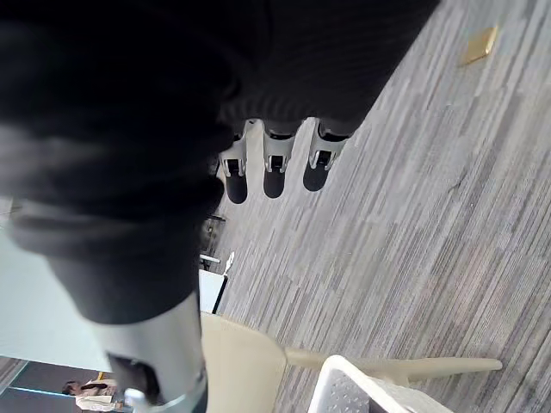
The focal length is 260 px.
**How far off is the grey floor at [414, 214] from the surface at [190, 287]? Answer in centimetres. Number only.**
102.8

**Please estimate how far the surface at [96, 254] lies from the surface at [350, 129]. Answer in centimetres. Number only.**
10.0

**Give me the range from the camera to the grey floor at [414, 214]. Answer in centimetres. Number only.**
94.0

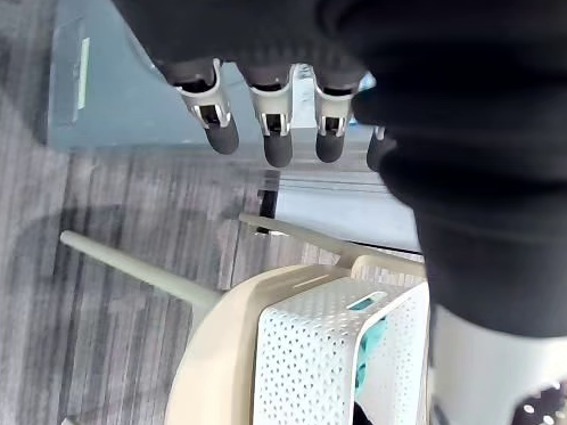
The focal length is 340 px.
**How far off is the basket at [315, 384] from the surface at [43, 64]? Answer in centimetres. Number only.**
60.3

**Please estimate how far the surface at [462, 310] lies from the surface at [167, 233]. Answer in centimetres. Number only.**
75.9

**Give me the range from the camera to the basket at [315, 384]. Answer in centimetres. Number only.**
34.0

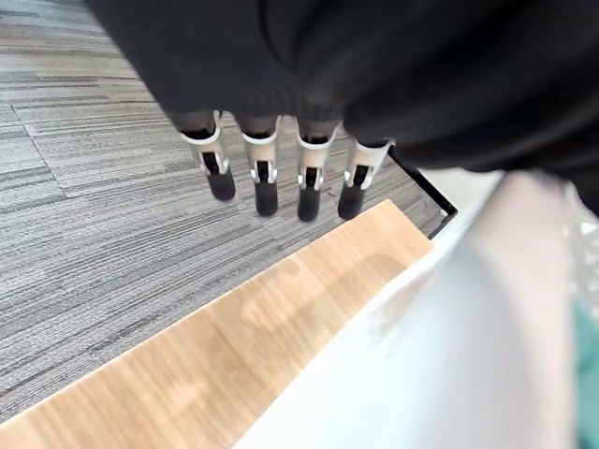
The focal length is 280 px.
**How far off is the surface at [118, 169] from the surface at [526, 205]? Answer in centimetres. Number only.**
74.9

**Please estimate how far the surface at [580, 429] lies from the wall at [448, 355]. Answer in centimetres. Number only.**
8.2

**Give me the range from the camera to the wall at [448, 355]. Answer in centimetres. Number only.**
4.9

